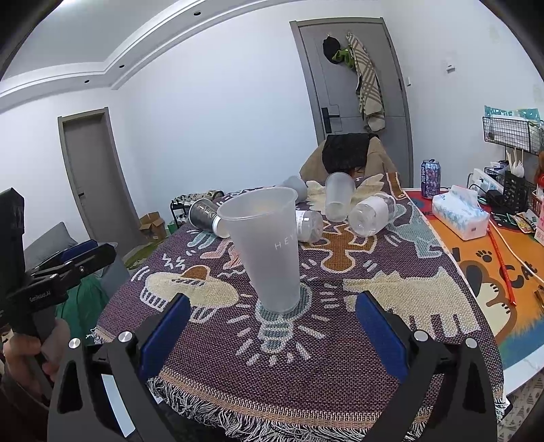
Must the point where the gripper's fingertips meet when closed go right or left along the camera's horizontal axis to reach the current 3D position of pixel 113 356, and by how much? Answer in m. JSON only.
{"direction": "left", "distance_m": 0.059}

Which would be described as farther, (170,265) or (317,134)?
(317,134)

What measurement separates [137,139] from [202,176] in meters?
1.092

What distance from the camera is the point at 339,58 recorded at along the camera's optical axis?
4.008ft

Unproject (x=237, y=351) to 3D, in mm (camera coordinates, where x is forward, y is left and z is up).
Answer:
(222, 41, -143)

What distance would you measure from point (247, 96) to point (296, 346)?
78.73 inches

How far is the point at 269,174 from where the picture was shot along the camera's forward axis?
1.967 metres

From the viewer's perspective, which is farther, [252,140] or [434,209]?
[252,140]

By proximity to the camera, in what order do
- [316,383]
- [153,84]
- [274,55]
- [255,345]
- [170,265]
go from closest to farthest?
1. [316,383]
2. [255,345]
3. [170,265]
4. [274,55]
5. [153,84]

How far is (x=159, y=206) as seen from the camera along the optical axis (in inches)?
96.45

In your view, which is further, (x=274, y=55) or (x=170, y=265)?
(x=274, y=55)

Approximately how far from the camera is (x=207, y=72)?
1.546m

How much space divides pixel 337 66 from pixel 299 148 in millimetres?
869

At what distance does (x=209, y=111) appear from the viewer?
1.752 metres

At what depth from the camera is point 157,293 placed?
34.7cm

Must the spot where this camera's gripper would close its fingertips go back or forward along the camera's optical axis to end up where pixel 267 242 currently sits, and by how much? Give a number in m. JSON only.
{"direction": "forward", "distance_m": 0.075}

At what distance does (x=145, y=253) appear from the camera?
2.393 meters

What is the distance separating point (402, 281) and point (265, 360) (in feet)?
0.712

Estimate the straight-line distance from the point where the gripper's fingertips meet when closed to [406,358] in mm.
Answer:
89

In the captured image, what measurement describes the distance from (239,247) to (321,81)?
6.025 ft

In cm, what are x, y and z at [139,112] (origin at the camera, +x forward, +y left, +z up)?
(183.7, 159.8, 146.5)

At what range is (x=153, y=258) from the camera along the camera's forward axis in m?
0.454

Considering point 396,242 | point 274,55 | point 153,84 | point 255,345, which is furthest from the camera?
point 153,84

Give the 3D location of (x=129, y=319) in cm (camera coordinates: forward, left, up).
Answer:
(28.7, 25.5, -15.5)

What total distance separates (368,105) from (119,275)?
2.378 metres

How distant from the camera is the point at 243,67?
148.0 cm

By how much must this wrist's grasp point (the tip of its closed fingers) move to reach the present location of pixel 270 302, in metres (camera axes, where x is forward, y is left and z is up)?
(0.128, 0.003, -0.053)
